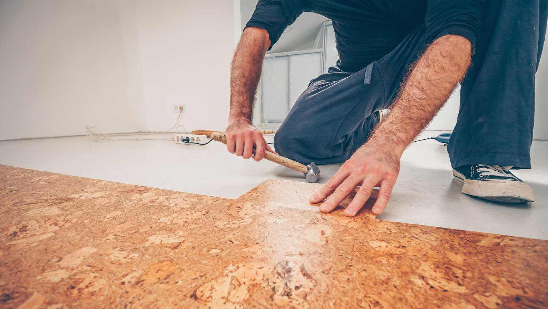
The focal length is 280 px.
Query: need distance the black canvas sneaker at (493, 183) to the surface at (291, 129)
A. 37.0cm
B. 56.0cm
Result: B.
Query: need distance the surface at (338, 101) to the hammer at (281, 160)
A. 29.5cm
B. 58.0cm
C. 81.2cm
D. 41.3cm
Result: A.
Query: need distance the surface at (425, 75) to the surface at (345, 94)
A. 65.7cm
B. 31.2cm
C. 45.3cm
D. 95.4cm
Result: B.
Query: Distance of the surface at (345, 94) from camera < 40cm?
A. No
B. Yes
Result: A.
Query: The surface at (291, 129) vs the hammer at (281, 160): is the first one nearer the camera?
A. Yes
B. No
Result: B.
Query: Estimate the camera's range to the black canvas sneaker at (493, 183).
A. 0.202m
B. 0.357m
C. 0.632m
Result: C.
